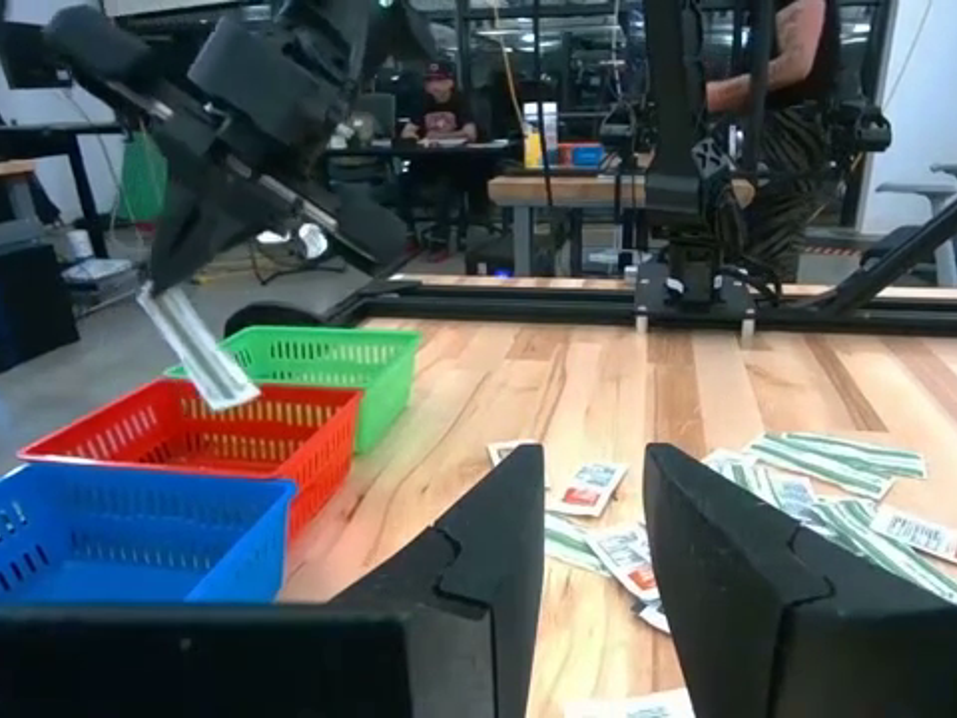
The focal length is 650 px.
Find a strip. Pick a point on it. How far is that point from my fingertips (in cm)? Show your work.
Where the fingertips would meet: at (598, 478), depth ≈ 11.0 cm
Strip: at (198, 358), depth ≈ 33.2 cm
Forward = object depth − fingertip depth = 33.2 − 11.0 = 22.2 cm
Right of the fingertips ≈ -18.6 cm
Down from the fingertips ≈ -2.3 cm
Straight-line distance = √(forward² + right² + down²) = √(22.2² + (-18.6)² + (-2.3)²) = 29.1 cm
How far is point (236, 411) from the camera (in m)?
0.431
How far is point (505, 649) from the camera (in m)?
0.065
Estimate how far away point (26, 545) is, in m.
0.322
